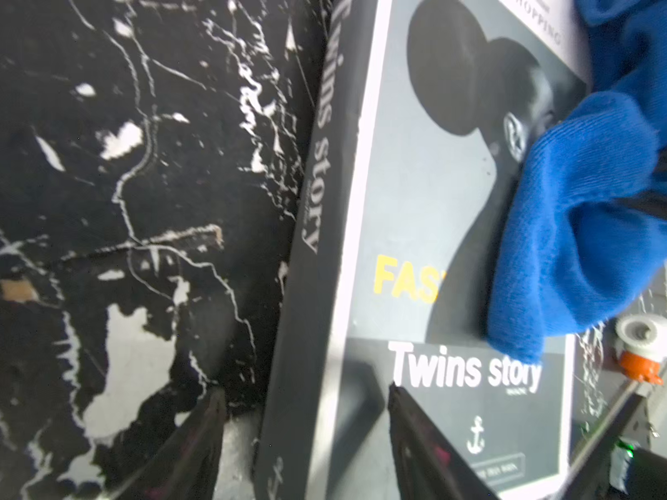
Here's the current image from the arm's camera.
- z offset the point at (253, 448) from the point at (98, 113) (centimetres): 3.1
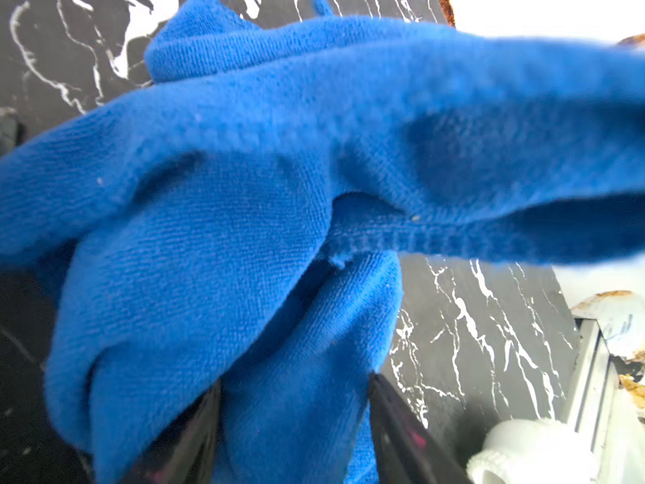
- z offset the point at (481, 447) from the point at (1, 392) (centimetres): 11.7
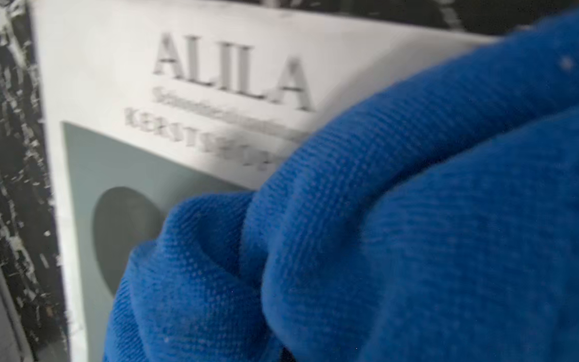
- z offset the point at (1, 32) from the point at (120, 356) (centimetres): 6.9
